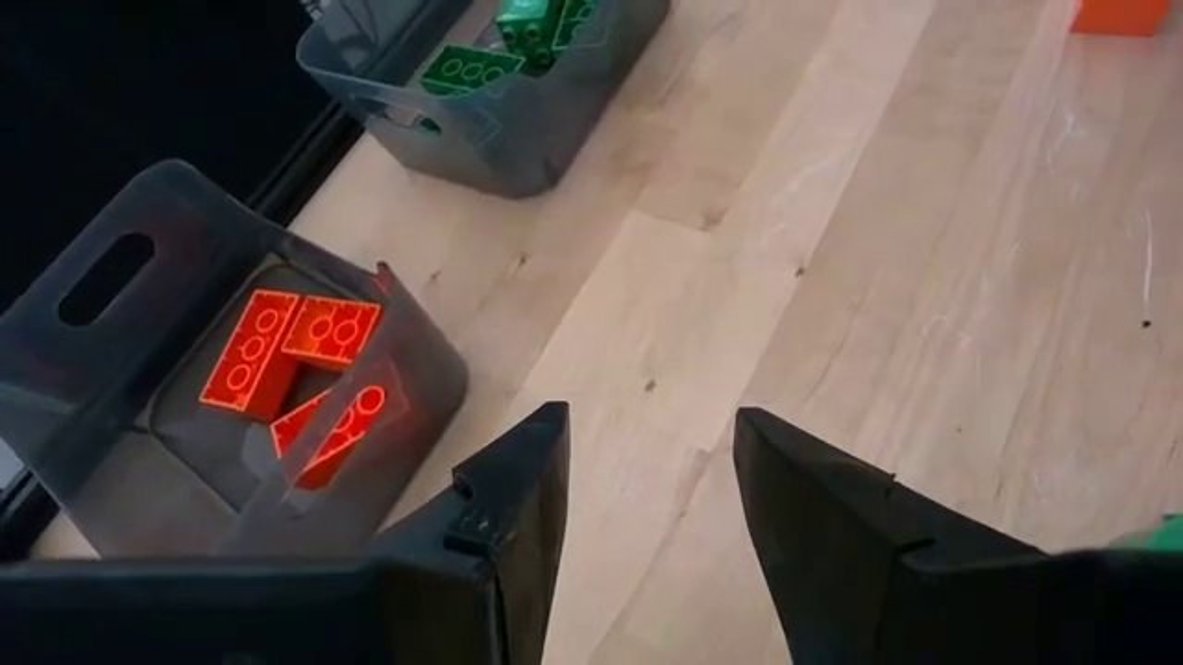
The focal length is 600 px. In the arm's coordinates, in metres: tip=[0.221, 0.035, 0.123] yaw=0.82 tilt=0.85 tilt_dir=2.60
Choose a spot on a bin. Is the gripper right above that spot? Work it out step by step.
Bin: at (174, 481)
Where the gripper would land: (706, 551)
Gap right in the image ≈ -0.267 m
Gap up in the image ≈ 0.042 m
Image right, in the arm's axes = (cos(yaw), sin(yaw)) = (cos(0.82), sin(0.82)) = (0.682, 0.731)
Image up, in the arm's axes = (-sin(yaw), cos(yaw)) = (-0.731, 0.682)
Move = gap right × image right + gap up × image up = -0.267 × (0.682, 0.731) + 0.042 × (-0.731, 0.682) = (-0.213, -0.167) m
New position = tip + move = (0.221, 0.035) + (-0.213, -0.167) = (0.008, -0.132) m
Length of the move = √((-0.213)² + (-0.167)²) = 0.271 m
Lined up (within 0.02 m)? 0.271 ≥ 0.02, so no
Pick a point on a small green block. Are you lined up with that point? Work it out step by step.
Small green block: at (466, 67)
Where the gripper would land: (706, 551)
Gap right in the image ≈ -0.114 m
Gap up in the image ≈ 0.269 m
Image right, in the arm's axes = (cos(yaw), sin(yaw)) = (cos(0.82), sin(0.82)) = (0.682, 0.731)
Image up, in the arm's axes = (-sin(yaw), cos(yaw)) = (-0.731, 0.682)
Move = gap right × image right + gap up × image up = -0.114 × (0.682, 0.731) + 0.269 × (-0.731, 0.682) = (-0.274, 0.100) m
New position = tip + move = (0.221, 0.035) + (-0.274, 0.100) = (-0.053, 0.135) m
Length of the move = √((-0.274)² + 0.100²) = 0.292 m
Lined up (within 0.02 m)? 0.292 ≥ 0.02, so no
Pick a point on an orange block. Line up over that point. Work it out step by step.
Orange block: at (252, 377)
Where the gripper would land: (706, 551)
Gap right in the image ≈ -0.211 m
Gap up in the image ≈ 0.084 m
Image right, in the arm's axes = (cos(yaw), sin(yaw)) = (cos(0.82), sin(0.82)) = (0.682, 0.731)
Image up, in the arm's axes = (-sin(yaw), cos(yaw)) = (-0.731, 0.682)
Move = gap right × image right + gap up × image up = -0.211 × (0.682, 0.731) + 0.084 × (-0.731, 0.682) = (-0.205, -0.097) m
New position = tip + move = (0.221, 0.035) + (-0.205, -0.097) = (0.016, -0.062) m
Length of the move = √((-0.205)² + (-0.097)²) = 0.227 m
Lined up already (within 0.02 m)? 0.227 ≥ 0.02, so no
